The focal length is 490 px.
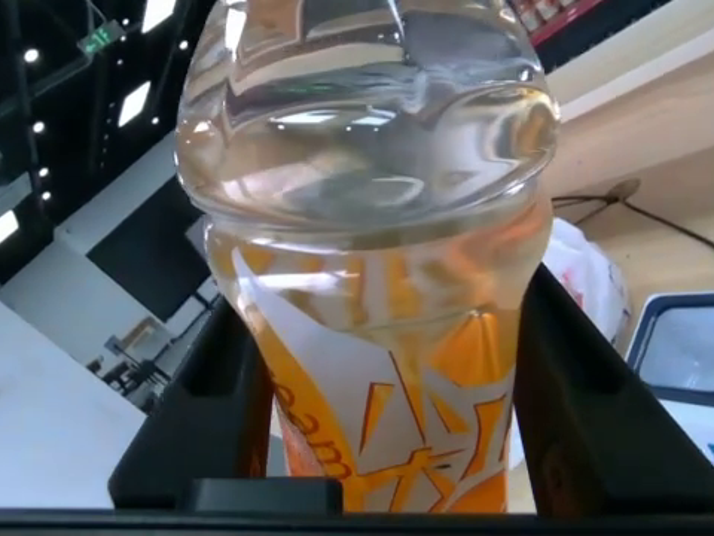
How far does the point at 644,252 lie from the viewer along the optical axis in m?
0.569

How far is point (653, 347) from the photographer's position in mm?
381

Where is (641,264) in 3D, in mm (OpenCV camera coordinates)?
(325, -4, 557)

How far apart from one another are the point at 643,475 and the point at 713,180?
2.071 feet

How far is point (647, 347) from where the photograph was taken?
0.385 meters

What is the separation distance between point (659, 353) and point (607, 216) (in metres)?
0.348

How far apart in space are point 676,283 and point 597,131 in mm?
283

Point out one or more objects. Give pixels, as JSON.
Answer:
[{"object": "bottle", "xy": [377, 255]}]

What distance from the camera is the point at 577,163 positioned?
0.744 metres

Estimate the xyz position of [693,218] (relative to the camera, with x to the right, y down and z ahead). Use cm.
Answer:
(37.6, -5.6, 54.5)

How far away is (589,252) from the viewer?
1.718 feet

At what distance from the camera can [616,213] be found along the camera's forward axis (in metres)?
0.659

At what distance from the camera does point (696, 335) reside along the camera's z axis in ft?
1.177

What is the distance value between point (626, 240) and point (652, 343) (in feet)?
0.864

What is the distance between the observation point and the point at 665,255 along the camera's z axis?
0.537 metres
